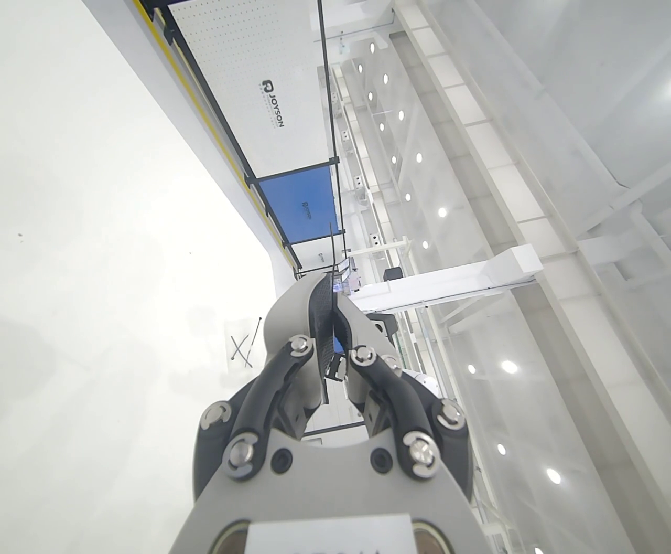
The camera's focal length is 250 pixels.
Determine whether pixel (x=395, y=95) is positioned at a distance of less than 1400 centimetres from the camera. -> yes
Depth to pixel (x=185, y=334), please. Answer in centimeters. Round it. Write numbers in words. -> thirty-two centimetres
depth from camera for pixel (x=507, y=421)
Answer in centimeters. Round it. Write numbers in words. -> four hundred nine centimetres
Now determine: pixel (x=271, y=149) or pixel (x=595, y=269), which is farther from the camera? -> pixel (x=595, y=269)
